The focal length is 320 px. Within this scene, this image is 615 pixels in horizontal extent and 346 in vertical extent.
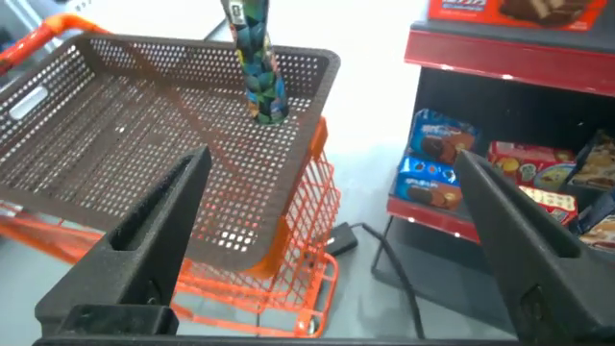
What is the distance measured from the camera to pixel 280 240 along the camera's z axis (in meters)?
0.35

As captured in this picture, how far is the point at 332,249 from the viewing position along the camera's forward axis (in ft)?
3.80

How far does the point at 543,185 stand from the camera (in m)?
0.66

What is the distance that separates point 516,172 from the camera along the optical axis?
2.162 ft

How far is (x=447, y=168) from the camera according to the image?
2.091 ft

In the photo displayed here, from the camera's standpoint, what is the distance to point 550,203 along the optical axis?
545 mm

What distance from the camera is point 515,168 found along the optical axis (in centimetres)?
65.4
